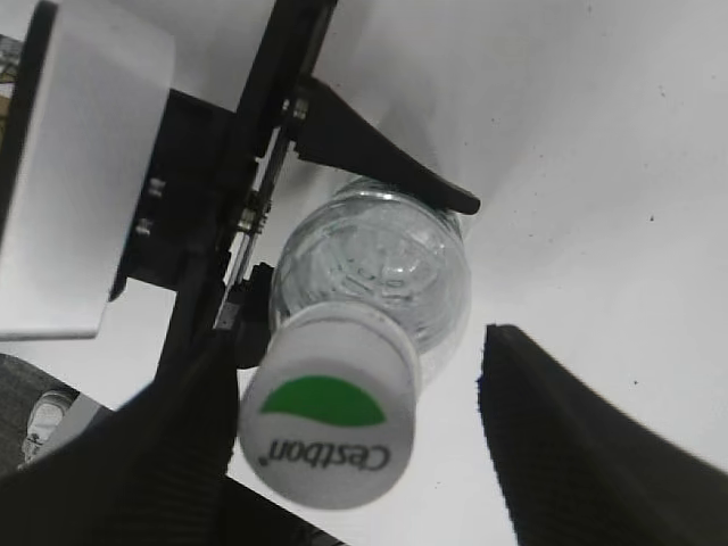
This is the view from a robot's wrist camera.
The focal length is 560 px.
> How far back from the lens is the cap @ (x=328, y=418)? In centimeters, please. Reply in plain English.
From where the picture was taken, the cap @ (x=328, y=418) is about 9.3 cm away.
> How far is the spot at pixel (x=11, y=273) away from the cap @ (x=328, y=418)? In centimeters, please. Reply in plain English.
The estimated distance from the cap @ (x=328, y=418) to the spot at pixel (x=11, y=273) is 6.9 cm.
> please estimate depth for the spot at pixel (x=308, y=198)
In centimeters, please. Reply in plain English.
The distance between the lens and the spot at pixel (x=308, y=198) is 27.1 cm.
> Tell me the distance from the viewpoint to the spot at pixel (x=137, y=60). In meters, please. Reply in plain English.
Looking through the camera, the spot at pixel (x=137, y=60) is about 0.106 m away.
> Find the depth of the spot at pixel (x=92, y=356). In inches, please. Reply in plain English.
The spot at pixel (x=92, y=356) sits 12.2 in from the camera.
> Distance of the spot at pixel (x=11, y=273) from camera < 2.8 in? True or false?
false
